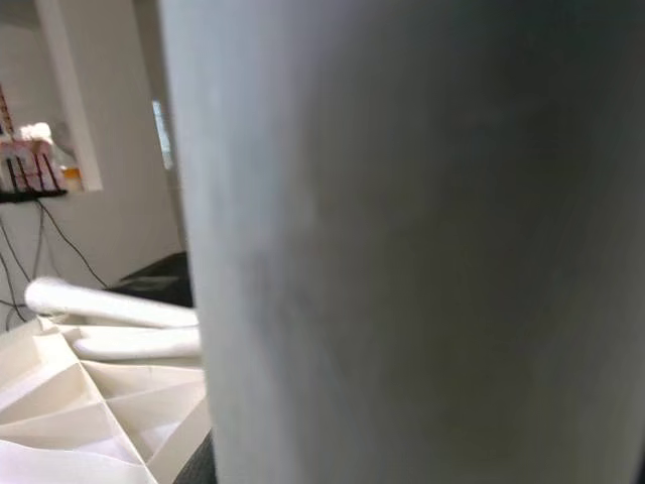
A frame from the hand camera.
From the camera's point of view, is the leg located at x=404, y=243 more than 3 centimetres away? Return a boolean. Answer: true
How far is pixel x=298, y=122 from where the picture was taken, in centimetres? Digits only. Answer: 7
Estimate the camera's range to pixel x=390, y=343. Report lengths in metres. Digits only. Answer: 0.08
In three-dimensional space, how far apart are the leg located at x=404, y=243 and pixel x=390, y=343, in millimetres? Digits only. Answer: 20
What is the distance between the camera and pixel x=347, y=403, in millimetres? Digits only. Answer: 92
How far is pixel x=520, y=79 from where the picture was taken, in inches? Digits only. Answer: 3
